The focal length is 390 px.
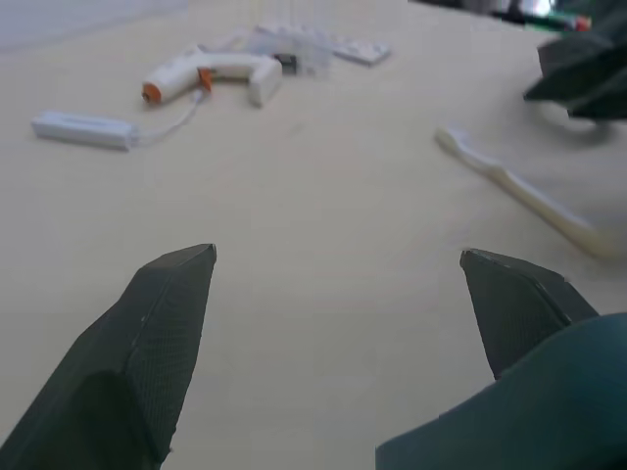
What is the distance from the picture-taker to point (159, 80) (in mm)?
356

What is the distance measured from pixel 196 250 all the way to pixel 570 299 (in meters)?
0.085

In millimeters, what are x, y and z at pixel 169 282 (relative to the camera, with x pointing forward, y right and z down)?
(73, -27, 9)

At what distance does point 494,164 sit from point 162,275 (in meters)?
0.327

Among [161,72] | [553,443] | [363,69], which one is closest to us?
[553,443]

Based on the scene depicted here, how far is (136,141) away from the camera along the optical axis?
1.126ft

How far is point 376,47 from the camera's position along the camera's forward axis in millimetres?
546

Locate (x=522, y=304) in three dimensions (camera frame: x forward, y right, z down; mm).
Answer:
(75, 41, 13)

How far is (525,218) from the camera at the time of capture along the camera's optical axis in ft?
0.977

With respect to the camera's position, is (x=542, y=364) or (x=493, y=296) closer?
(x=542, y=364)

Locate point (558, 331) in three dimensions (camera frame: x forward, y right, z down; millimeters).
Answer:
(64, 41, 16)

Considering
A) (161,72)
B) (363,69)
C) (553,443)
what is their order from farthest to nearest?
(363,69) → (161,72) → (553,443)

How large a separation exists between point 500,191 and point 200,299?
299 mm

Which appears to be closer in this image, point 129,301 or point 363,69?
point 129,301

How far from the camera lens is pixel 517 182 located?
319mm

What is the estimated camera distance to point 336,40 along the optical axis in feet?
1.857

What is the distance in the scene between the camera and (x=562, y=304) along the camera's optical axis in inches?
2.63

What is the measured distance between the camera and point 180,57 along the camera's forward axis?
15.24 inches

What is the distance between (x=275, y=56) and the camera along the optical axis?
17.99 inches

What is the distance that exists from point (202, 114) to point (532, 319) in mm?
379

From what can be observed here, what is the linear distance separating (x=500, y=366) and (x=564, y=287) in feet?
0.077

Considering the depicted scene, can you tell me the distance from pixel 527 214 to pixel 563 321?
27.1cm

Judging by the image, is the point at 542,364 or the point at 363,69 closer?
the point at 542,364
